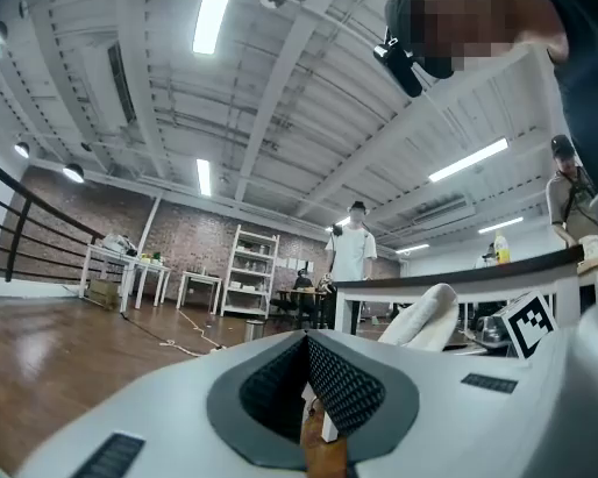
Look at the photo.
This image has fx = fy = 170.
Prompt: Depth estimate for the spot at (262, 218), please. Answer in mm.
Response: 4908 millimeters

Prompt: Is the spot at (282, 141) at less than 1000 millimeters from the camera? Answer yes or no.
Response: no

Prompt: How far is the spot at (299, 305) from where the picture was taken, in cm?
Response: 337.2 centimeters

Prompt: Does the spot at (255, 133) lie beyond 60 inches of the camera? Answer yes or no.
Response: yes

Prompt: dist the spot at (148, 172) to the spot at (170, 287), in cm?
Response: 292.6 centimeters

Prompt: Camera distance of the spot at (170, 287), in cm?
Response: 354.7 centimeters

